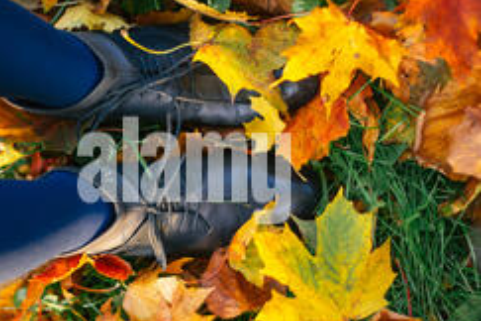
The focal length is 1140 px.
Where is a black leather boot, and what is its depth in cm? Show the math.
Location: (165, 86)
Edge pixels: (10, 102), (311, 98)
Span in the image = sqrt((311 - 10)**2 + (102 - 98)**2) = 301 px
Real span ~ 25.1 cm
Distance = focal length * real span / span in the image = 1140 * 25.1 / 301 = 95.1 cm
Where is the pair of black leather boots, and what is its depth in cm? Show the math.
Location: (175, 106)
Edge pixels: (119, 34), (230, 236)
Span in the image = sqrt((230 - 119)**2 + (236 - 34)**2) = 230 px
Real span ~ 18.9 cm
Distance = focal length * real span / span in the image = 1140 * 18.9 / 230 = 93.7 cm
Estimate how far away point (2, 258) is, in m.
0.75
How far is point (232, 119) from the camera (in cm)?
96.0
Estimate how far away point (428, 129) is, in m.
0.90
